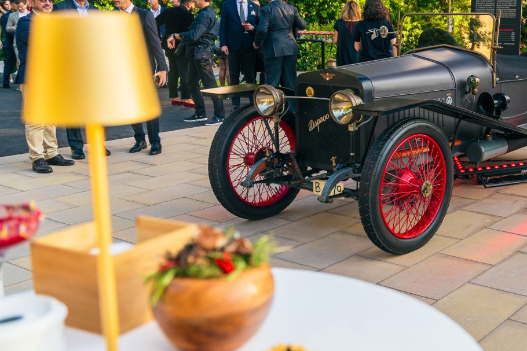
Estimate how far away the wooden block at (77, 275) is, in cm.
142.6
